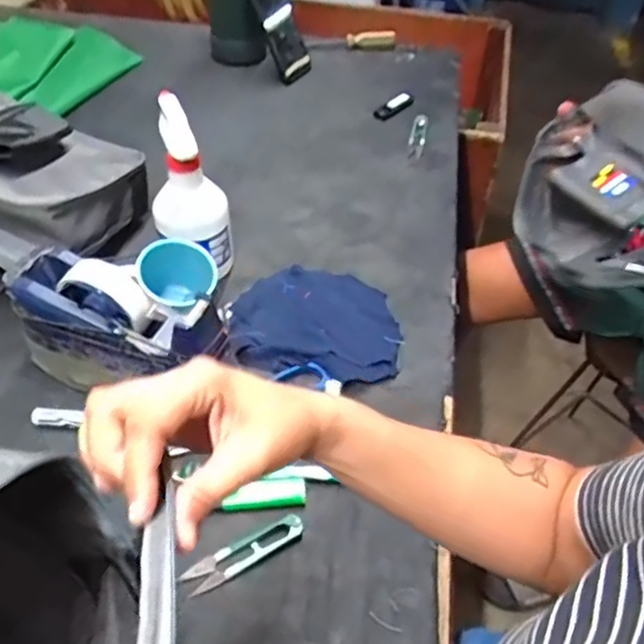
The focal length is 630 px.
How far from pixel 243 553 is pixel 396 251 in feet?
1.328

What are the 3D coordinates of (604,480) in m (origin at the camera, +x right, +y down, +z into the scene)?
(0.156, 0.087, 0.351)

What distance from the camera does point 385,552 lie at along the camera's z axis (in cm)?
50.1

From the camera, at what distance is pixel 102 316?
0.551m

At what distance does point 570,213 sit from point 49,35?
851 mm

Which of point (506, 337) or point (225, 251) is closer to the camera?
point (225, 251)

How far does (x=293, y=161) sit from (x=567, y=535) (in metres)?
0.638

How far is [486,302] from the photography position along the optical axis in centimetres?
112.7

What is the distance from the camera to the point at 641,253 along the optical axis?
704 millimetres

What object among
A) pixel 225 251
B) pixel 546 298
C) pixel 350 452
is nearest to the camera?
pixel 350 452

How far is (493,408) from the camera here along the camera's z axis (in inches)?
70.20

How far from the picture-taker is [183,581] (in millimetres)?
489

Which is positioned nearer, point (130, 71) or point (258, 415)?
point (258, 415)

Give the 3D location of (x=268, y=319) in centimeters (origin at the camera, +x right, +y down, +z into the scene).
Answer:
(-5.6, -0.3, 65.6)

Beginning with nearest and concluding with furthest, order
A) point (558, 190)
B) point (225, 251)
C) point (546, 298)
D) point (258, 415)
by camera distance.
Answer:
point (258, 415)
point (225, 251)
point (558, 190)
point (546, 298)

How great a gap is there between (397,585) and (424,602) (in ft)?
0.073

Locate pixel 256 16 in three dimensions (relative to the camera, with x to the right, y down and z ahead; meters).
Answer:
(-0.102, -0.476, 0.989)

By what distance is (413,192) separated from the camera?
2.787 ft

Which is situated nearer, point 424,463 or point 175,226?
point 424,463

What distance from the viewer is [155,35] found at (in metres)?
1.074

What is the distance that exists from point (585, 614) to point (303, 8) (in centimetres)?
207.1

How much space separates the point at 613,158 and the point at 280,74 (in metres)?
0.535

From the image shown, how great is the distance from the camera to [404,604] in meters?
0.474
